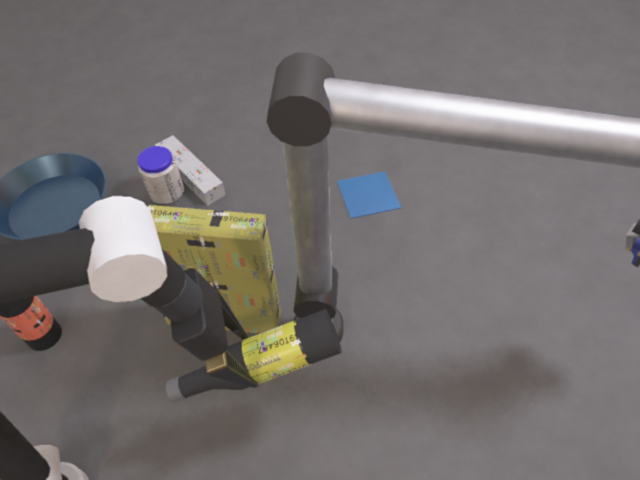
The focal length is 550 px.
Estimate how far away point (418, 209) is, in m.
1.14
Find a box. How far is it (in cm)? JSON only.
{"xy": [194, 172], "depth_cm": 116.5}
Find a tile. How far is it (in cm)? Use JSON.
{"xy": [368, 194], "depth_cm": 116.3}
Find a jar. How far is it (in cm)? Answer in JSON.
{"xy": [160, 174], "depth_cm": 109.7}
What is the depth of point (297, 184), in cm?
64.2
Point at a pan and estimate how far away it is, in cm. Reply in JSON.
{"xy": [49, 195], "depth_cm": 118.4}
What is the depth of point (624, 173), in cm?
118.2
